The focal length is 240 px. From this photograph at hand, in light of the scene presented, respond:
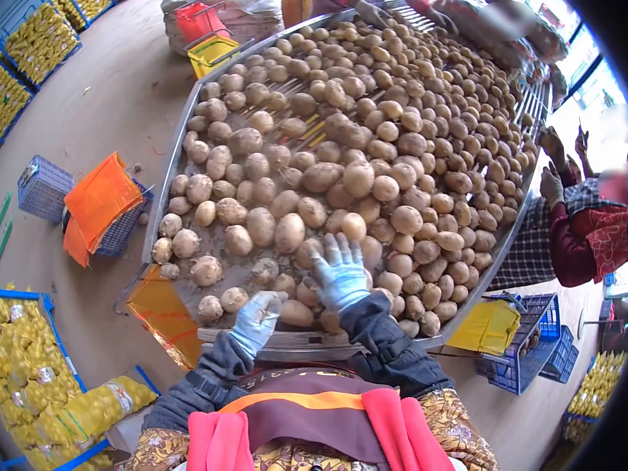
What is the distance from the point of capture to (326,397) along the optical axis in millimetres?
247

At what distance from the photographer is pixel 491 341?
0.644 meters

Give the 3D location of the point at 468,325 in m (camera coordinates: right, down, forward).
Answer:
(0.657, 0.366, 0.800)

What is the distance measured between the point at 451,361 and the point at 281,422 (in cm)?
169.0

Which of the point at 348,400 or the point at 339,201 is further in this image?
the point at 339,201

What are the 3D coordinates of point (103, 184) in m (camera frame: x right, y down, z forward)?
(-1.166, -0.295, 0.941)

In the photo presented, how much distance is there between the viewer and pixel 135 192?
1003mm

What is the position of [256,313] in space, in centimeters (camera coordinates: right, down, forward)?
(-9.2, 12.9, 37.3)

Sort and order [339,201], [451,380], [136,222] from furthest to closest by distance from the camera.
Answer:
[136,222]
[339,201]
[451,380]

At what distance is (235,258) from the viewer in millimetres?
548

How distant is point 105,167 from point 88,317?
116.4cm

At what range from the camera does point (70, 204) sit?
2.903 feet

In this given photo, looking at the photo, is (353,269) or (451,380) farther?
(353,269)

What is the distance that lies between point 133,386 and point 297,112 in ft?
5.054

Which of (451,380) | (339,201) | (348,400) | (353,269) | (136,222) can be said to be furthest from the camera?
(136,222)

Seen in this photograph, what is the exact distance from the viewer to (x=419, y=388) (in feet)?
0.937

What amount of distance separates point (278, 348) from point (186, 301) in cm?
25.0

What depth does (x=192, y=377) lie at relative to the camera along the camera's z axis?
0.302m

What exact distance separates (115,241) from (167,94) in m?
1.380

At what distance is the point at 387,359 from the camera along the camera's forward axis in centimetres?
34.8

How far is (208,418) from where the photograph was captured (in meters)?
0.169

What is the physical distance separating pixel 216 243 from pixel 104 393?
42.80 inches
